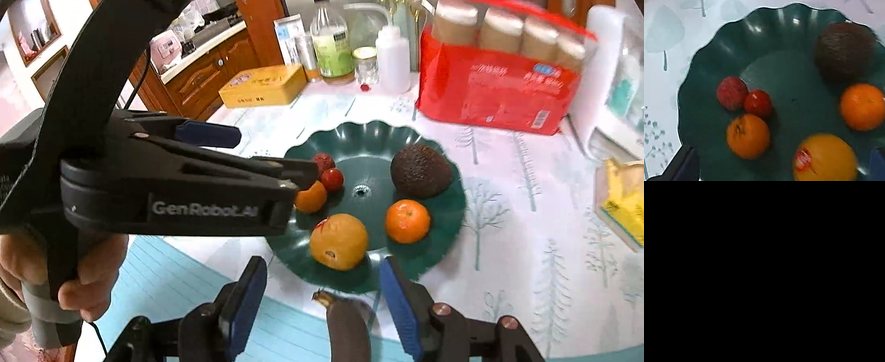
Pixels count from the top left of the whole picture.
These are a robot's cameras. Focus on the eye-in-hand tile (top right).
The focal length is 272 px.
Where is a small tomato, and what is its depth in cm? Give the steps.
Location: (759, 103)
Opposite edges: (745, 98), (773, 109)
Span in the image = √((773 − 745)² + (109 − 98)²) = 30 px
Real span ≈ 2.9 cm
Distance = focal length × real span / span in the image = 272 × 2.9 / 30 = 26.3 cm
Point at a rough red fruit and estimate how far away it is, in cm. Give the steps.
Location: (731, 91)
Opposite edges: (720, 82), (743, 105)
Span in the image = √((743 − 720)² + (105 − 82)²) = 33 px
Real span ≈ 3.3 cm
Distance = focal length × real span / span in the image = 272 × 3.3 / 33 = 27.2 cm
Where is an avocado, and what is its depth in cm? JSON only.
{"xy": [843, 52], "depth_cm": 25.9}
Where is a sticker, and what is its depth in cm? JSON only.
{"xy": [803, 160], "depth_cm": 21.4}
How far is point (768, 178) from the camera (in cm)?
24.7
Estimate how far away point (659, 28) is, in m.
0.349
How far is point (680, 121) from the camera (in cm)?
25.6
